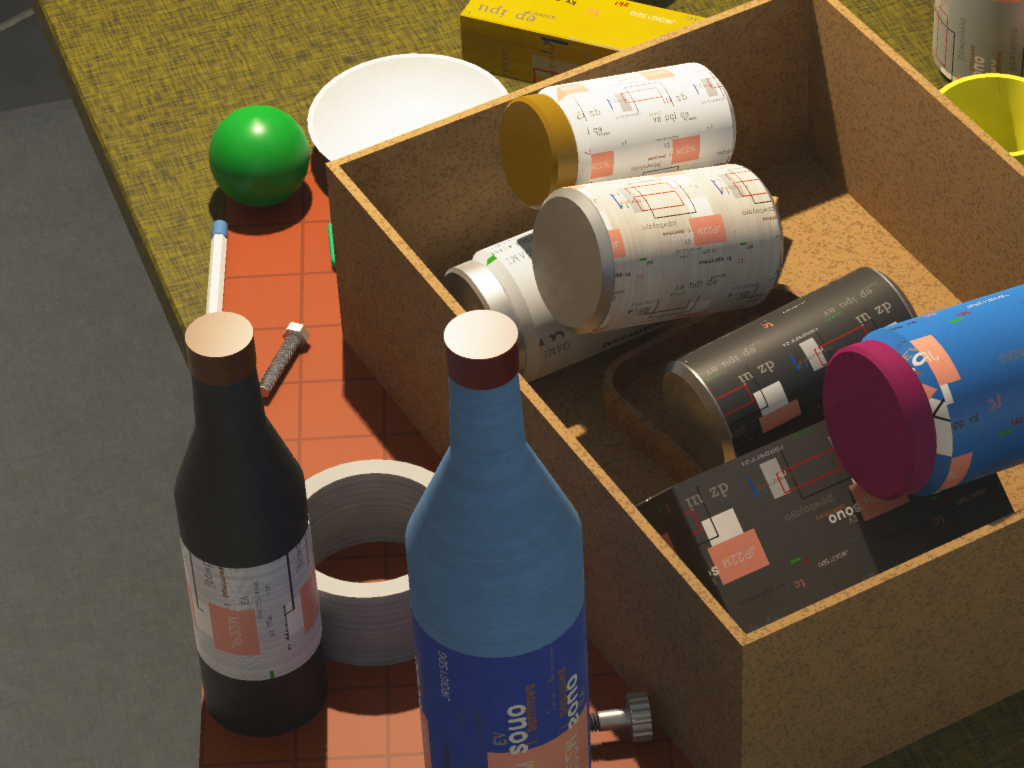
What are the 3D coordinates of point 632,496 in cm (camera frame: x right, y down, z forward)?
(6.1, 5.7, 172.6)

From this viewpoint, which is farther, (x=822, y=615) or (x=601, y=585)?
(x=601, y=585)

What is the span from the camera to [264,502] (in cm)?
152.5

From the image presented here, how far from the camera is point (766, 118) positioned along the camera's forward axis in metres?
1.891

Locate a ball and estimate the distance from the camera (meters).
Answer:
(259, 155), 1.875 meters

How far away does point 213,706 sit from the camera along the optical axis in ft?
5.323

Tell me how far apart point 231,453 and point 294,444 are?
25.8 cm

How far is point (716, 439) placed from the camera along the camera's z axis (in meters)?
1.672

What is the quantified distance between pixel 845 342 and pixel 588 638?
0.640 ft

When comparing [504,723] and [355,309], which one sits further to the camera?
[355,309]

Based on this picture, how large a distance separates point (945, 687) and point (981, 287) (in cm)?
29.1

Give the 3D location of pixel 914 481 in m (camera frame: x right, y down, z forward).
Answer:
(0.183, 0.044, 1.543)

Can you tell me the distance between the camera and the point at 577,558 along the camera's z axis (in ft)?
4.732

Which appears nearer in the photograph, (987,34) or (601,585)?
(601,585)

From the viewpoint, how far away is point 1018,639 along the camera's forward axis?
159.5 centimetres

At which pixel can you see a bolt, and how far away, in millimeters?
[627,718], 1599 millimeters

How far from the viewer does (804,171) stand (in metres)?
1.914

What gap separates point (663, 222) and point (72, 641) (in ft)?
4.102

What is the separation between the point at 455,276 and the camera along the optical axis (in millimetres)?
1762
